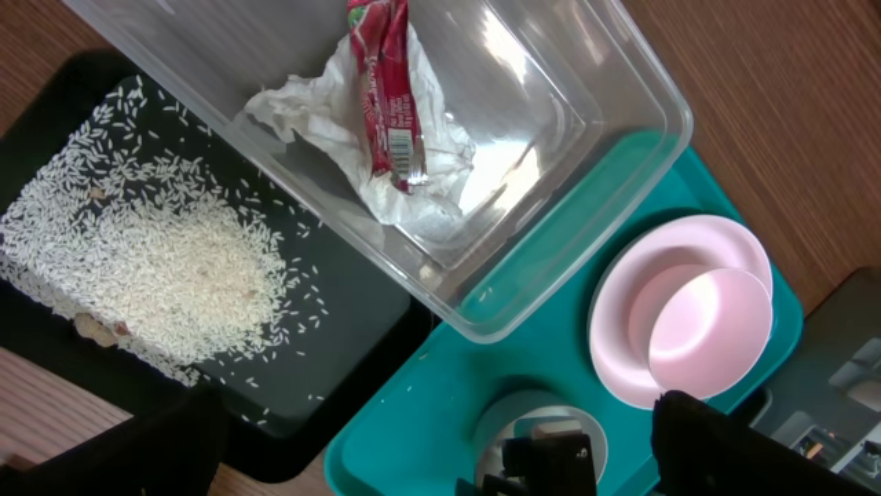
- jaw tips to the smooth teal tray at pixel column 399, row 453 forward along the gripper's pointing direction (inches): 8.0
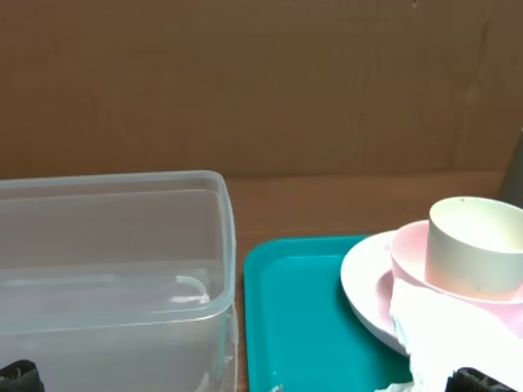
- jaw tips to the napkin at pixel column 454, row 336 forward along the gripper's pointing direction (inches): 5.7
